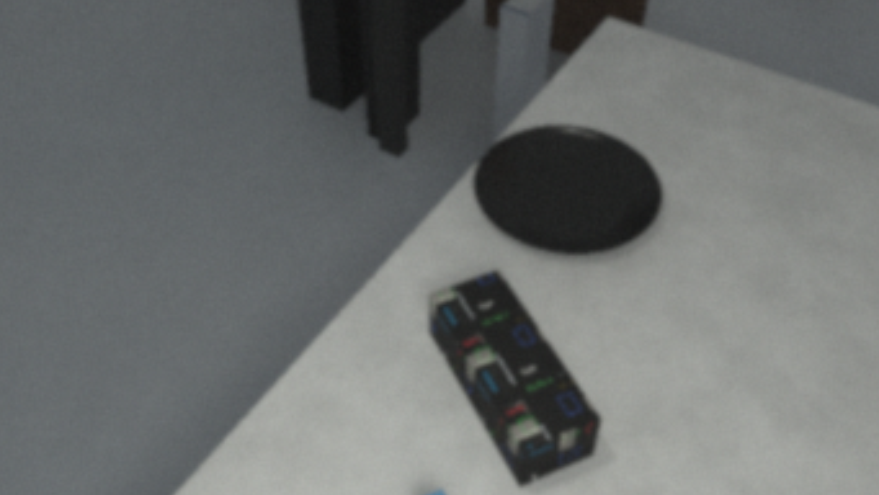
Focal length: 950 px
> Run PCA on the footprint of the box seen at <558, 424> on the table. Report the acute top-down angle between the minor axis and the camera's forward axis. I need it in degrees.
65 deg
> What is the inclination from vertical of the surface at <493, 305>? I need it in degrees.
90 deg
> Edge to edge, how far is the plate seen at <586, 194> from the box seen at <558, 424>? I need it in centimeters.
7.4 centimetres
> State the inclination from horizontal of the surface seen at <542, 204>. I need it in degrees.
0 deg
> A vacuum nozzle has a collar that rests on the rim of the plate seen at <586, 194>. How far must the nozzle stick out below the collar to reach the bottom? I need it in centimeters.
1.7 centimetres
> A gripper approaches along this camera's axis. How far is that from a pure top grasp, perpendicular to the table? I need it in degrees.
43 deg
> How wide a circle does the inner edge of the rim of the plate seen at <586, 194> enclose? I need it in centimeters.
19.7 centimetres
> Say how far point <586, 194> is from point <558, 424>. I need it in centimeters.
34.2 centimetres
